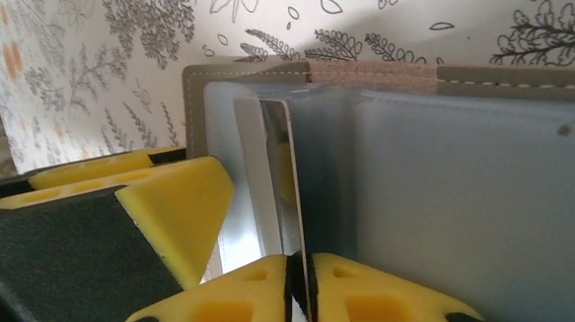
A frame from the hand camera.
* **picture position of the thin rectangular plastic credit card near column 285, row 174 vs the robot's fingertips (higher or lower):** higher
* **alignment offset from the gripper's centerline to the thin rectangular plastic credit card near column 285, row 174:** left 0.4 cm and up 0.9 cm
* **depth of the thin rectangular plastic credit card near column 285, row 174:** 11.5 cm
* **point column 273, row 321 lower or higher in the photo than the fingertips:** lower
